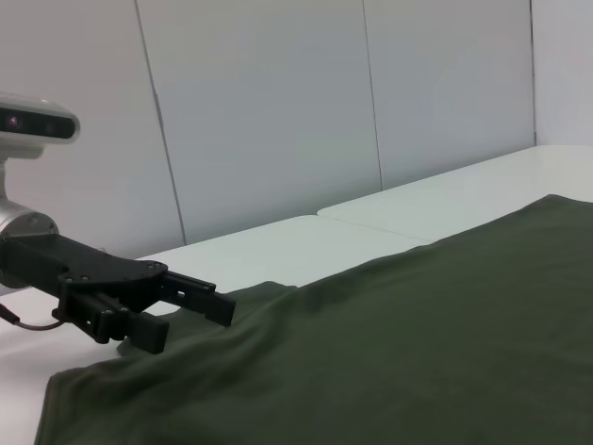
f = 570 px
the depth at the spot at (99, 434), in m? About 0.395 metres from the camera.
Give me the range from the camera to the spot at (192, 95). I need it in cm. 91.1 centimetres, roughly.
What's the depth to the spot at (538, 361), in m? The camera is 0.404 metres from the spot at (538, 361).
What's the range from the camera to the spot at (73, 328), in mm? Estimated at 618 millimetres.
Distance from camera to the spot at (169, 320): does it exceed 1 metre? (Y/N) N
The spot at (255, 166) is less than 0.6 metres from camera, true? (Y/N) N
